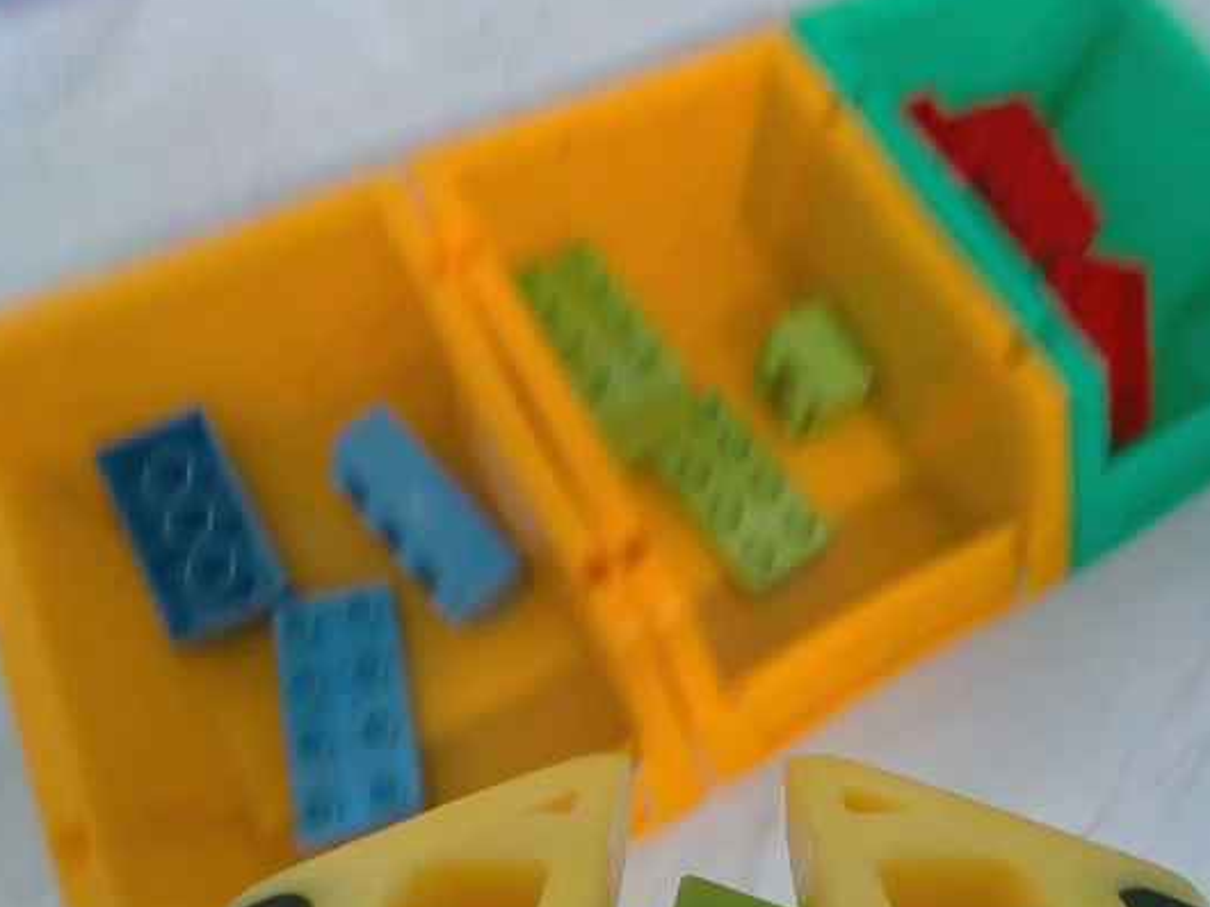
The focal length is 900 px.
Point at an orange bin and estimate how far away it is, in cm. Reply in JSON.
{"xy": [729, 193], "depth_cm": 30.4}
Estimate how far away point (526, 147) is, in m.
0.241
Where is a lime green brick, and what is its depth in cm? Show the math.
Position in the image: (759, 524)
Edges: (685, 434), (796, 570)
Span in pixels = sqrt((796 - 685)**2 + (570 - 434)**2) = 176 px
Real span ~ 5.4 cm
Distance = focal length * real span / span in pixels = 900 * 5.4 / 176 = 27.6 cm
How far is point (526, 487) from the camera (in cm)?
20.6
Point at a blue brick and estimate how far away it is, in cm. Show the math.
Position in the image: (181, 501)
Edges: (135, 554), (249, 503)
Span in pixels = sqrt((249 - 135)**2 + (554 - 503)**2) = 125 px
Real span ~ 3.2 cm
Distance = focal length * real span / span in pixels = 900 * 3.2 / 125 = 23.0 cm
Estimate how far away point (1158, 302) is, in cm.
32.7
